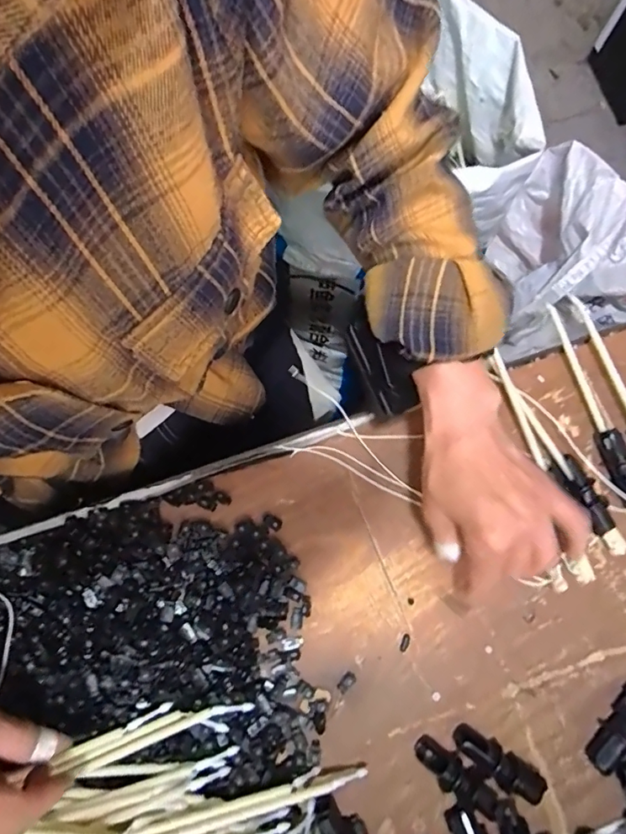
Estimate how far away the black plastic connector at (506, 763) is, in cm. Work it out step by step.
Endpoints: (453, 733), (543, 795)
Real span ~ 8.0 cm
Apparent span = sqrt((543 - 453)**2 + (795 - 733)**2) = 109 px
Focal length ~ 490 px
Distance from the camera = focal length * real span / apparent span = 490 * 8.0 / 109 = 36.0 cm
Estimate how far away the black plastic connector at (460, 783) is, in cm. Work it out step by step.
Endpoints: (417, 739), (494, 818)
Real span ~ 8.0 cm
Apparent span = sqrt((494 - 417)**2 + (818 - 739)**2) = 110 px
Distance from the camera = focal length * real span / apparent span = 490 * 8.0 / 110 = 35.6 cm
